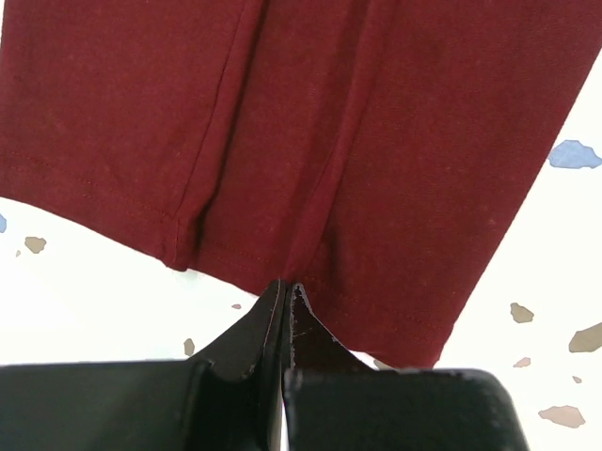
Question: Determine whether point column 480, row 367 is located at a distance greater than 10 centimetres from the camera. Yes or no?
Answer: Yes.

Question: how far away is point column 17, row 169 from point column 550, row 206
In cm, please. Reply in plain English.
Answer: Roughly 26.1 centimetres in a straight line.

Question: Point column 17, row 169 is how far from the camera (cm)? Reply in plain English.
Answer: 18.9 centimetres from the camera.

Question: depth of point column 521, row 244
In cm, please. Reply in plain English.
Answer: About 16.5 centimetres.

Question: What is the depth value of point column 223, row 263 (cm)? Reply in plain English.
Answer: It's about 18.7 centimetres away.

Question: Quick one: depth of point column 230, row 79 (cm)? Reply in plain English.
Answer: That's 16.5 centimetres.

